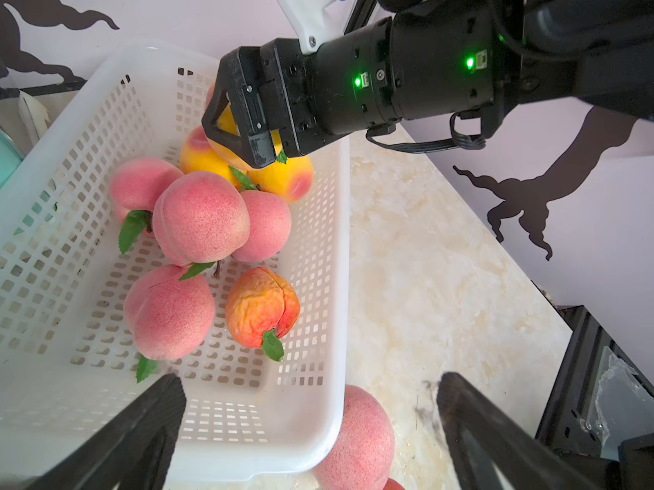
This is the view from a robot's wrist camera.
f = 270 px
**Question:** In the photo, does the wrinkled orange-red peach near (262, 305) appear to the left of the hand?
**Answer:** yes

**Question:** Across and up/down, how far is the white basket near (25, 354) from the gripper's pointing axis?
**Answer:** left: 8.2 inches / down: 3.0 inches

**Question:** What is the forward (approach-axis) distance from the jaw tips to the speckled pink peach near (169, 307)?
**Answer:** about 4.1 inches

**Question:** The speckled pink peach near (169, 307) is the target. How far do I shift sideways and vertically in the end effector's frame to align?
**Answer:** left: 4.2 inches / down: 2.1 inches

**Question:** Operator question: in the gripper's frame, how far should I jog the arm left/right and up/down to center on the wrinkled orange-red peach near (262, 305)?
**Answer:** left: 1.6 inches / down: 3.0 inches

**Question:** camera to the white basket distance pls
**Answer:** about 8.0 inches

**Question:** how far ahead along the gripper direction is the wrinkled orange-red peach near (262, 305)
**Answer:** about 5.2 inches

